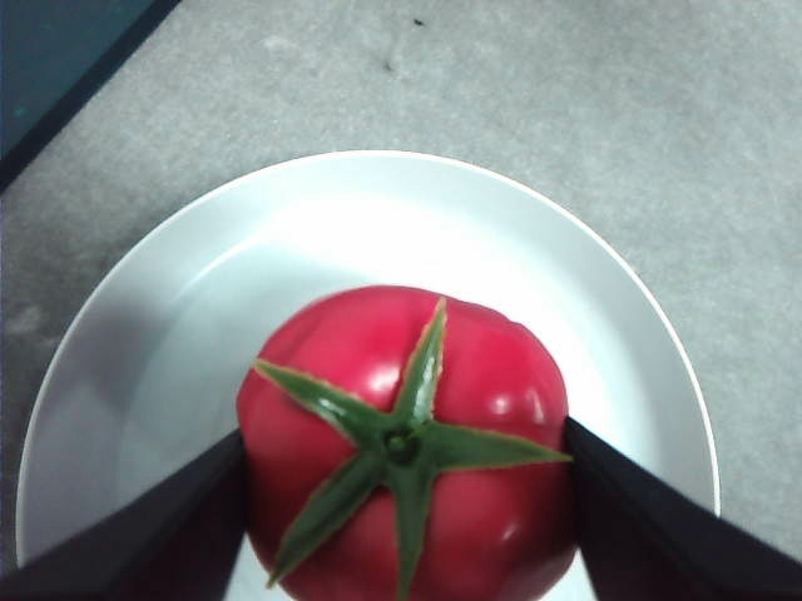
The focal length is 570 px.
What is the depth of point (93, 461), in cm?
15.6
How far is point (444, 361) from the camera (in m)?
0.102
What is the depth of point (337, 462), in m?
0.092
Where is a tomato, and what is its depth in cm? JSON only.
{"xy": [402, 507], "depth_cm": 8.8}
